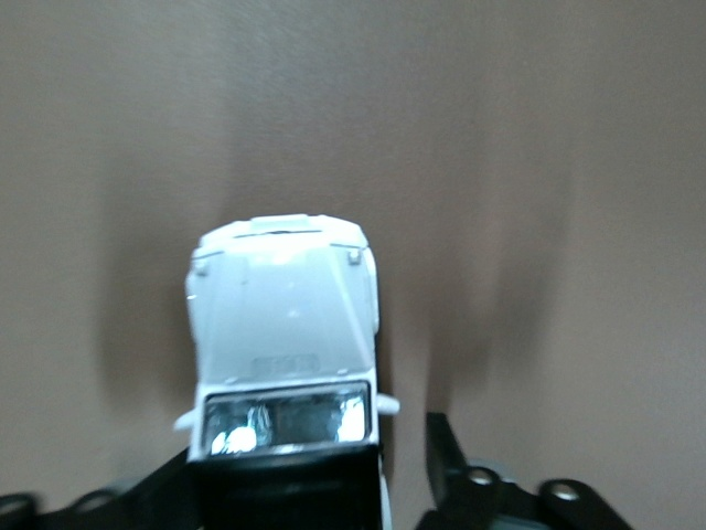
(1) Tell me the sideways offset of the jeep located at (x=284, y=332) relative to the end effector. In mm, please.
Solution: Maybe 9 millimetres left.
